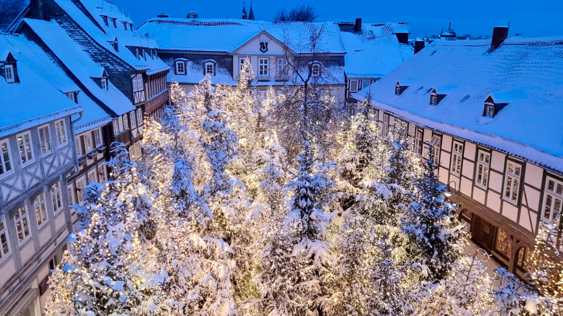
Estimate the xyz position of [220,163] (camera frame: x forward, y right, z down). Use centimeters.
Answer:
(1429, -217, 21)

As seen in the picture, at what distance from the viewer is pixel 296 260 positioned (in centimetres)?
1170

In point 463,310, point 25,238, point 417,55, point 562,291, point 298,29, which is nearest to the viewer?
point 562,291

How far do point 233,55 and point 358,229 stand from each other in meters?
34.1

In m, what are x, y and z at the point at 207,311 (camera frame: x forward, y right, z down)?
(12.55, -2.33, 4.83)

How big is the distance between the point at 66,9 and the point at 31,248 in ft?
58.7

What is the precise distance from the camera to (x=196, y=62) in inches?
1705

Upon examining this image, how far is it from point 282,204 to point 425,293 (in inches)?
194

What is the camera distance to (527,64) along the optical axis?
1927 centimetres

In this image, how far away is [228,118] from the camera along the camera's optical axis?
1808cm

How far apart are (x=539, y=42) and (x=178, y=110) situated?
60.8ft

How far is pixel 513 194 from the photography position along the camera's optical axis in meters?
15.7

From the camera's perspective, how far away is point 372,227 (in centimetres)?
1288

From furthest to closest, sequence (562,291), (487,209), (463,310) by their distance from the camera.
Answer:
(487,209)
(463,310)
(562,291)

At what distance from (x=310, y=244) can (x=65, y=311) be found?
21.8ft

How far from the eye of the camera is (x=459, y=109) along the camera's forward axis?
789 inches

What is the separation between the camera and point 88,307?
7703 millimetres

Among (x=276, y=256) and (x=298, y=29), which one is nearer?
(x=276, y=256)

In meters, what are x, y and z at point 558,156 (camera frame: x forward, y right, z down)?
(12.52, 8.66, -0.06)

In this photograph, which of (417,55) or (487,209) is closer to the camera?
(487,209)

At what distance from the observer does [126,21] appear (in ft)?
119

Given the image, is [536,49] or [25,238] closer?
[25,238]

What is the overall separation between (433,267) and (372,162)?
4723mm
